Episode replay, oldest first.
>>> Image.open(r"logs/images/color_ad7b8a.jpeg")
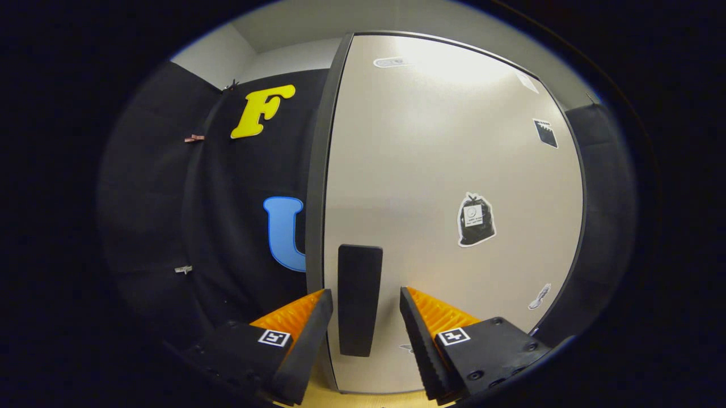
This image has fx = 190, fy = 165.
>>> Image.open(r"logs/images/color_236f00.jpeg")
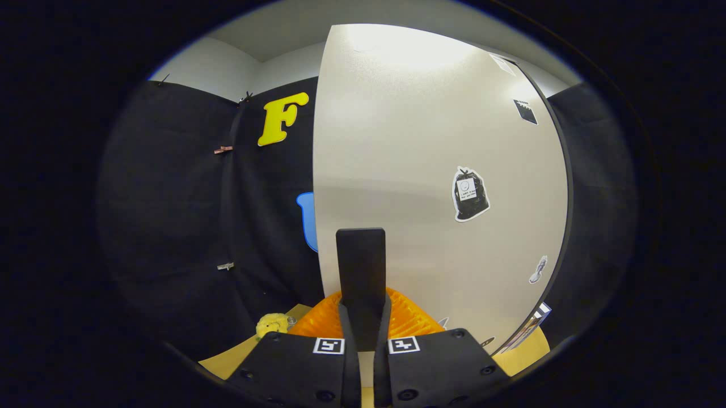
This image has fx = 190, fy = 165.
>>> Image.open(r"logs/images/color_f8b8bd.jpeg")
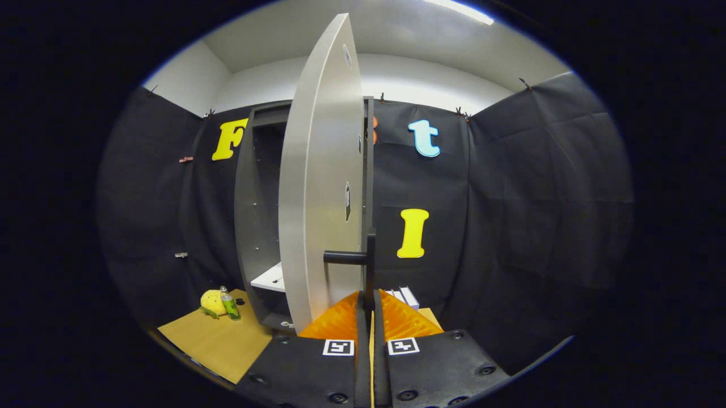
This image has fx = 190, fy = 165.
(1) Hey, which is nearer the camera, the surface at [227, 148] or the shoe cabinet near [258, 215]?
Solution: the shoe cabinet near [258, 215]
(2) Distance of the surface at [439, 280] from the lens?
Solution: around 92 cm
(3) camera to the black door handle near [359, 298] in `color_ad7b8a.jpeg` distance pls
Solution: around 14 cm
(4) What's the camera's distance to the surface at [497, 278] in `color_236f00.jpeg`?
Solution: around 18 cm
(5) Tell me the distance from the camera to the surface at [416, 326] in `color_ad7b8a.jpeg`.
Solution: around 8 cm
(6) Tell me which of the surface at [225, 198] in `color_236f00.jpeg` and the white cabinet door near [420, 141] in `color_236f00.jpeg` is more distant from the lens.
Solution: the surface at [225, 198] in `color_236f00.jpeg`
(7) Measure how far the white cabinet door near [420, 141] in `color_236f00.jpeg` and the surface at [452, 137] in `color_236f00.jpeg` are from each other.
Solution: around 4 cm
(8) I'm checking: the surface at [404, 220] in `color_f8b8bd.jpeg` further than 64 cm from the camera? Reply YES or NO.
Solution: YES
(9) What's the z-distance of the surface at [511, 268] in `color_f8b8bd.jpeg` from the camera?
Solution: around 61 cm
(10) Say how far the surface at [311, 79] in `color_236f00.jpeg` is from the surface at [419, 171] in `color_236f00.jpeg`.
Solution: around 93 cm
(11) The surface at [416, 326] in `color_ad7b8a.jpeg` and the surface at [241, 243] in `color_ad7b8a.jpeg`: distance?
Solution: around 71 cm
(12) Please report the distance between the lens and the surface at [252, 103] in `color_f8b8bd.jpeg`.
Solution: around 81 cm
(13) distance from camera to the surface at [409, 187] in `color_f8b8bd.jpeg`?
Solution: around 90 cm
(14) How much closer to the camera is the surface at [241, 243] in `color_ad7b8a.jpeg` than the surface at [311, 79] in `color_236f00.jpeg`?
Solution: 10 cm
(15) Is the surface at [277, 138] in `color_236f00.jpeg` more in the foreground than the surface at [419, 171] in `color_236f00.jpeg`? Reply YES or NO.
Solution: NO
